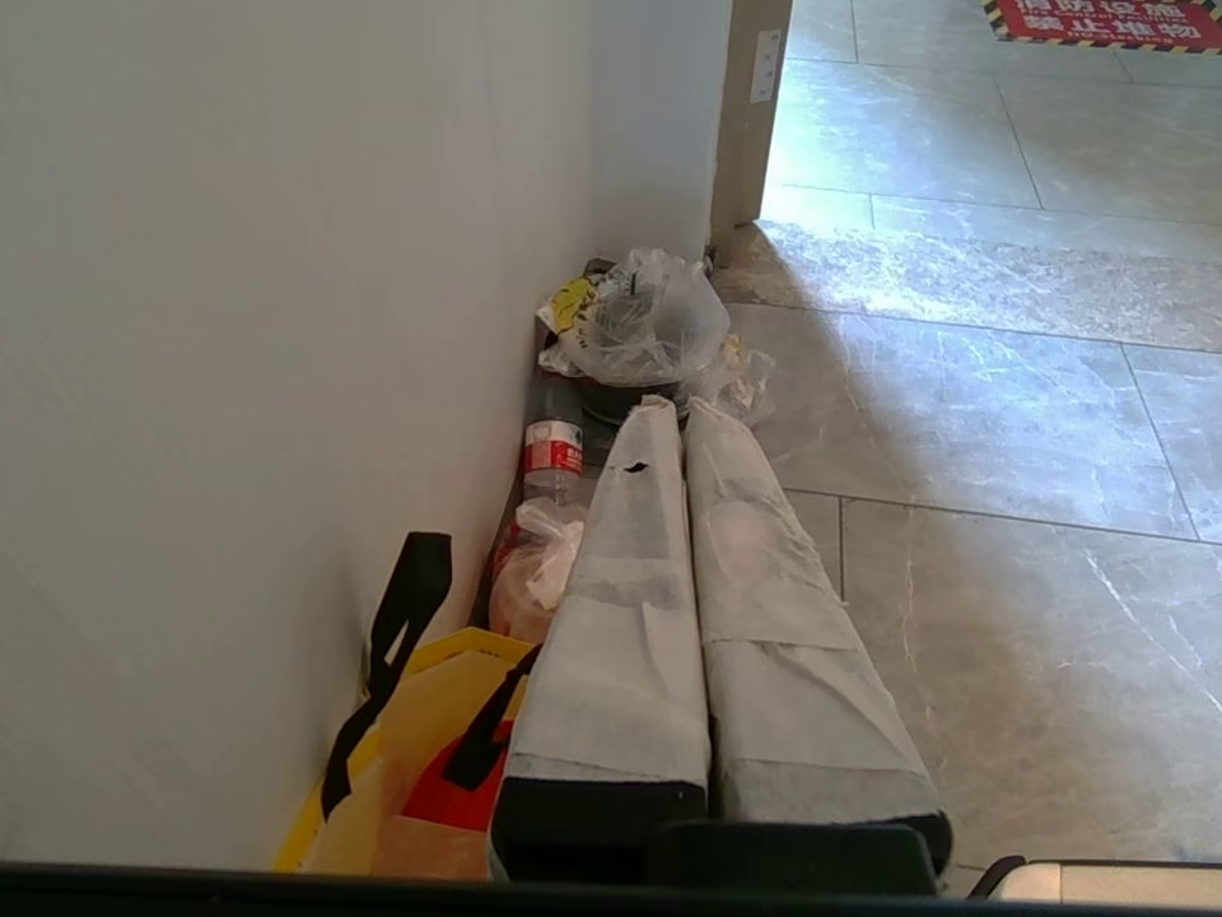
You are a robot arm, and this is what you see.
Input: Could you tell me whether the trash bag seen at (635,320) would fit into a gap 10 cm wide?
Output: No
